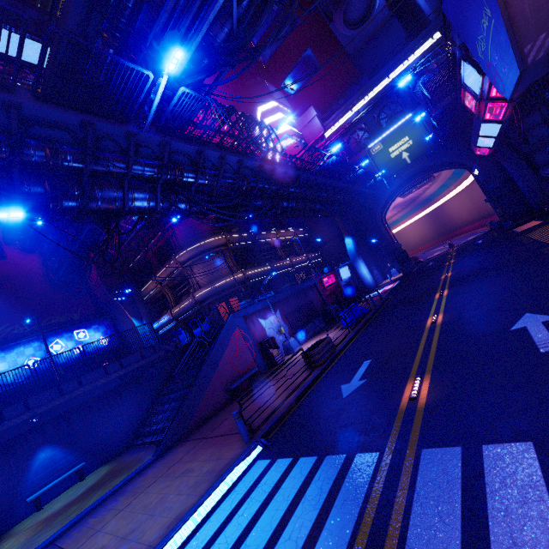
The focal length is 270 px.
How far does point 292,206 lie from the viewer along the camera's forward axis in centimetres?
2334

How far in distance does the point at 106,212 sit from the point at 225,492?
434 inches

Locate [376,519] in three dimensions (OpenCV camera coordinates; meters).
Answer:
(1.63, 3.93, 4.41)

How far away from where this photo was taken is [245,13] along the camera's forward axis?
10609 millimetres

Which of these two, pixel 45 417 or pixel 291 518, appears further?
pixel 45 417

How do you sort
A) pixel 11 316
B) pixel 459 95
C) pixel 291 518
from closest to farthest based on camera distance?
1. pixel 291 518
2. pixel 11 316
3. pixel 459 95

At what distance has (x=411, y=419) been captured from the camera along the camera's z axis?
6.45m

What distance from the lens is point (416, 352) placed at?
32.8 ft

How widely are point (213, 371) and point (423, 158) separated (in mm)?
38133

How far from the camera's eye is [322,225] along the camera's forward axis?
45.0m

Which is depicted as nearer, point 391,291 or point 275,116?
point 391,291

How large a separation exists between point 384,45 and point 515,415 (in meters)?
59.3

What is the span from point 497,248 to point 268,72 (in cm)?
5624

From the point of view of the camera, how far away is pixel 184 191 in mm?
14047

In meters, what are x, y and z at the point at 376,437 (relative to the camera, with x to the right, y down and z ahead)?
(2.38, 3.82, 6.41)

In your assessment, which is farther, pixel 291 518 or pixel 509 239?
pixel 509 239

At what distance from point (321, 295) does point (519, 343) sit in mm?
22086

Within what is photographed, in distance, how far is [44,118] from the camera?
8.68 m

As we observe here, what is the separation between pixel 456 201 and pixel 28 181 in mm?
62524

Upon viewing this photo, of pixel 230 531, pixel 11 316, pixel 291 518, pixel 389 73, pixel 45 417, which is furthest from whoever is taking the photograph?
pixel 389 73

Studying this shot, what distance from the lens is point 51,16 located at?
1280 centimetres

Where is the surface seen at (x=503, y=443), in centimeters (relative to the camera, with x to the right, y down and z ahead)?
(384, 283, 461)

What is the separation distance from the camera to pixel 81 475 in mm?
14633
